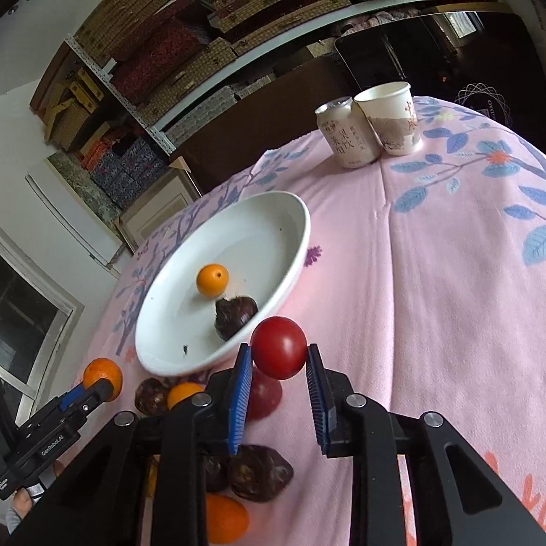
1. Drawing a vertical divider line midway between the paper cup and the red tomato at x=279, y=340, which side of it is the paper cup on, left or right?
right
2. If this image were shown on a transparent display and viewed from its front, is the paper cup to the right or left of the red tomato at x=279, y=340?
right
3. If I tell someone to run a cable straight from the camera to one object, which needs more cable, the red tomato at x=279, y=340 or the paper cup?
the paper cup
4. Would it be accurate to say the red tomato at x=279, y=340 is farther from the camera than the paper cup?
no
